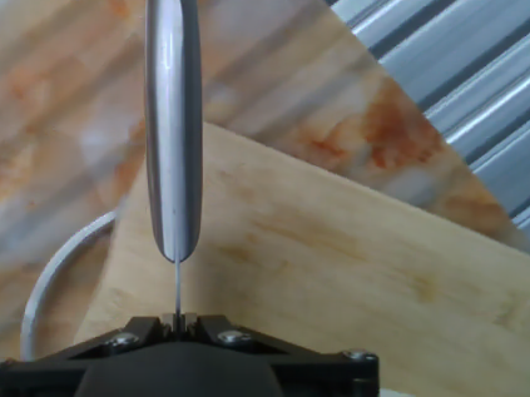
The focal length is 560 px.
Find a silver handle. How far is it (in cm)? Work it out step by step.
Location: (173, 23)
Opposite edges: (145, 107), (201, 107)
Size in the image = 201 - 145 = 56 px
Physical size ≈ 1.5 cm
Depth = focal length * physical size / size in the image = 560 * 1.5 / 56 = 15.0 cm
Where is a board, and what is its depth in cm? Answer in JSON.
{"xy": [328, 266], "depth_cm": 29.3}
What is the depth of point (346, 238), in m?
0.293
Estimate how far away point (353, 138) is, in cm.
31.0
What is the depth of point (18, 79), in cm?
30.9
